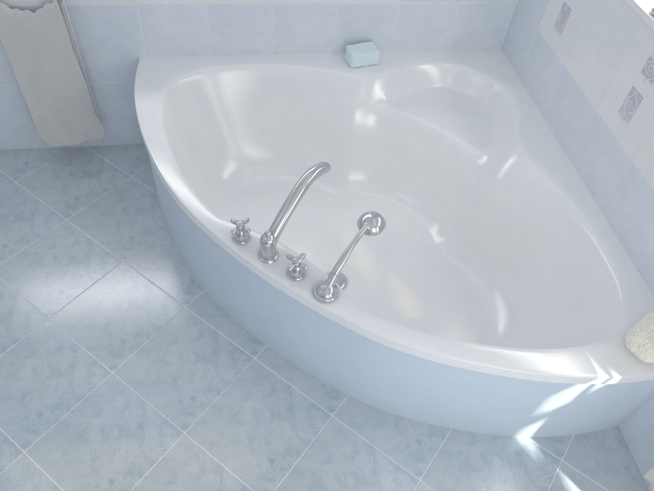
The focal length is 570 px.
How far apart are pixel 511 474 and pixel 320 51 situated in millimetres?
1750

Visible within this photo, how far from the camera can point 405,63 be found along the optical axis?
2.38 metres

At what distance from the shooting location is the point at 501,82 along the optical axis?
2.35 m

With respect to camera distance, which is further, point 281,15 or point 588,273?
point 281,15

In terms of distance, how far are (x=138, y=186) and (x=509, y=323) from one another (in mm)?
1609

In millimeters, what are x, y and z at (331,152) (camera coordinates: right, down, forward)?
(18, -399, 2432)

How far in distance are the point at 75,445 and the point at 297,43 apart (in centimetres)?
169

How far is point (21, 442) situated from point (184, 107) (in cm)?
131

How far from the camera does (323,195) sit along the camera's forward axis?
245 cm

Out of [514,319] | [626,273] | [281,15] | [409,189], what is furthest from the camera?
[409,189]

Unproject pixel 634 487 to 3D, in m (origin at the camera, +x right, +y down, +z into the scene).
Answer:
(0.96, 0.76, 1.77)

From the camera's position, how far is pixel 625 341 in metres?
1.55

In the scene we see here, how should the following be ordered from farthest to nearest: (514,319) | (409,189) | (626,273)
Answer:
(409,189), (514,319), (626,273)

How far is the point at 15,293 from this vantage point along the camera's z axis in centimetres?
205

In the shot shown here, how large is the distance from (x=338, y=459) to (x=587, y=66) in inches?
60.4

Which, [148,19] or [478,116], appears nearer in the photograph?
[148,19]

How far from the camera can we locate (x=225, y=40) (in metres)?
2.27

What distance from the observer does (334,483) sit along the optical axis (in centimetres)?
171

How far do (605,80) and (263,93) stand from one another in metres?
1.28

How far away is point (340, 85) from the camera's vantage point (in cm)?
231

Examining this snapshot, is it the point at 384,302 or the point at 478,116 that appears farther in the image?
the point at 478,116

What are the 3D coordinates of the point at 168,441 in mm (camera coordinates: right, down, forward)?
(-490, 606, 1755)

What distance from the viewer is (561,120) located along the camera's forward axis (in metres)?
2.10
